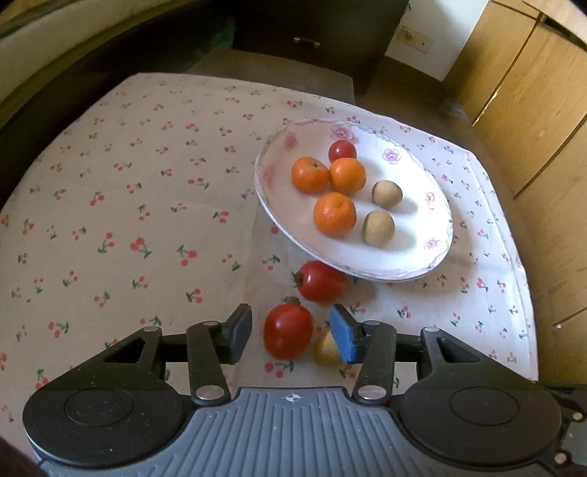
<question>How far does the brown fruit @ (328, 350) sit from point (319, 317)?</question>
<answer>3.1 centimeters.</answer>
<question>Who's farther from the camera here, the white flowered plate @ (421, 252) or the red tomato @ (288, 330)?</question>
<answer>The white flowered plate.</answer>
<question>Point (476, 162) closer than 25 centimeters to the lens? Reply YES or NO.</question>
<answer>NO.</answer>
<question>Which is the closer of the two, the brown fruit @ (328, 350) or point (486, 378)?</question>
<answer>Point (486, 378).</answer>
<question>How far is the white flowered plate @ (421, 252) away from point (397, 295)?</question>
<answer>4.2 centimeters.</answer>
